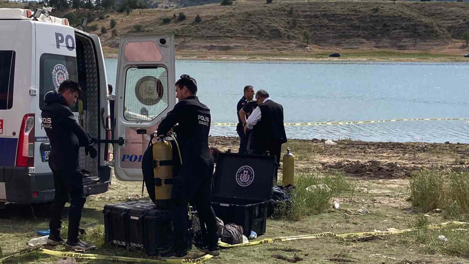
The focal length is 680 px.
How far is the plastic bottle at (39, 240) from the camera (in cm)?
709.8
